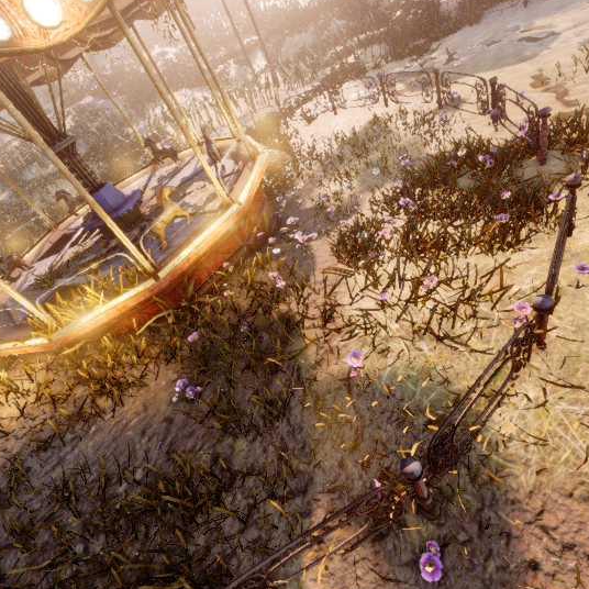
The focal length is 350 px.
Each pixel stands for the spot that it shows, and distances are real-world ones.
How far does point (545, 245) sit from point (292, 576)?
4.93 metres

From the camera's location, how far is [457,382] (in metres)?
3.86

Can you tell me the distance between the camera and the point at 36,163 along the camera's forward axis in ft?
70.9

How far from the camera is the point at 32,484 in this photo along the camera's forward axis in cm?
483

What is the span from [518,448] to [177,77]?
3099 centimetres

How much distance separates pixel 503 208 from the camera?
552cm

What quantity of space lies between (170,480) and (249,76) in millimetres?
25534

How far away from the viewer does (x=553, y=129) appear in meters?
6.11

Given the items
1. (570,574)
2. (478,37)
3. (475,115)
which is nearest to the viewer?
(570,574)

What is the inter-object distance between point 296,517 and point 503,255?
4.20 m

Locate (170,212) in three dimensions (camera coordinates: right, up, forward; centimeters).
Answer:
(-228, 151, 632)

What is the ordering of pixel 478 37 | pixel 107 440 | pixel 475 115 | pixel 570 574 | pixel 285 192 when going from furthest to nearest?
1. pixel 478 37
2. pixel 285 192
3. pixel 475 115
4. pixel 107 440
5. pixel 570 574

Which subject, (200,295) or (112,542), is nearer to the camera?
(112,542)

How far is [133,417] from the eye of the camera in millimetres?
5248

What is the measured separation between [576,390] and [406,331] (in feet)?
5.42

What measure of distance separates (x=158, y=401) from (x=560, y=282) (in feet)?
18.4

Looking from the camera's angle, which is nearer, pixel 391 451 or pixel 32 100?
pixel 391 451

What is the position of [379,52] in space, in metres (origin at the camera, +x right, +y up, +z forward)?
(3.89, 11.16, 15.98)

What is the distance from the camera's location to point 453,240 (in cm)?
541

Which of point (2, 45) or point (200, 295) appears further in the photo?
point (200, 295)

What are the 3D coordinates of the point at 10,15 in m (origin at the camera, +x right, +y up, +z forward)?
(-3.14, 3.08, 3.67)

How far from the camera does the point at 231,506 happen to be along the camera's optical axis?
12.3ft

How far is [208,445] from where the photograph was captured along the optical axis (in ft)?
14.2
